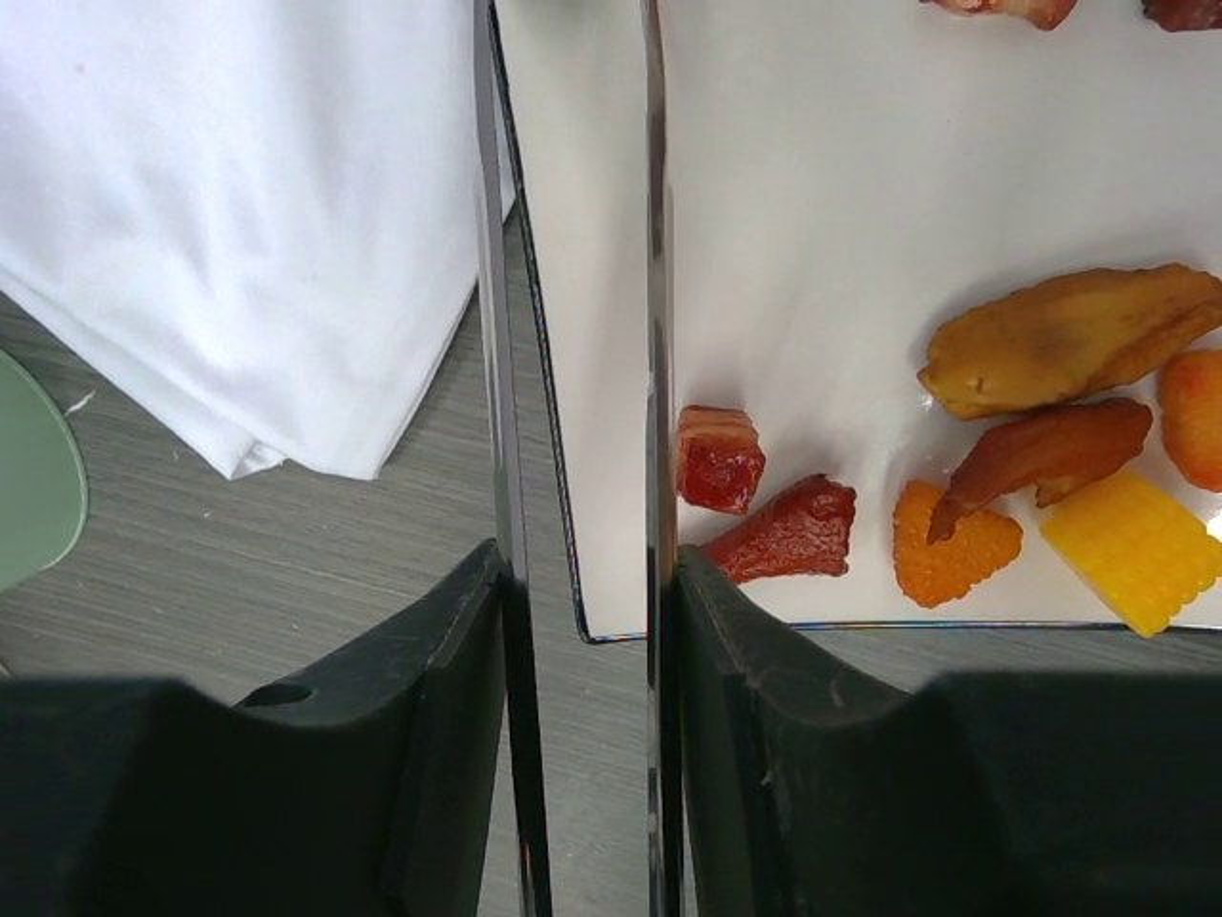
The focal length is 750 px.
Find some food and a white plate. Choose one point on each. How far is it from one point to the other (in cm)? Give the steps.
Food: at (1075, 335), depth: about 18.1 cm
White plate: at (888, 163), depth: about 18.7 cm
Gap in the image plane: about 6.2 cm
Depth gap = 18.7 - 18.1 = 0.6 cm
Total distance = sqrt(gap in the image plane^2 + depth gap^2) = sqrt(6.2^2 + 0.6^2) = 6.2 cm
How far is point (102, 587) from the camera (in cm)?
30.5
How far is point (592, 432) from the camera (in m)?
0.222
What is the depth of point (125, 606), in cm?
30.6
